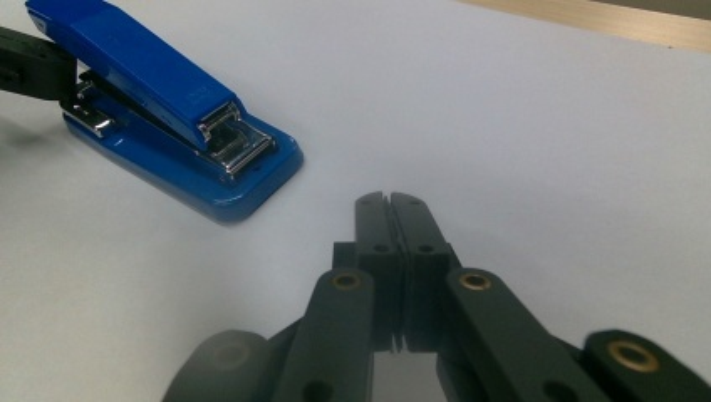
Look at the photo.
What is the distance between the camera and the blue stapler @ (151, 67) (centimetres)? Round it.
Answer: 14 centimetres
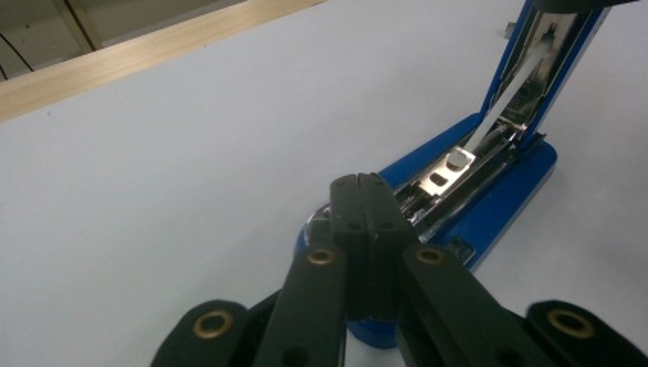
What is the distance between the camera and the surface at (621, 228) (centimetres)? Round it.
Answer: 14 centimetres
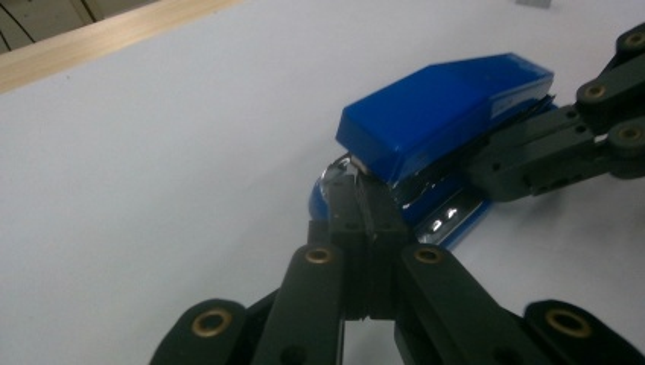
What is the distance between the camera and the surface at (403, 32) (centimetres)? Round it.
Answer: 23 centimetres
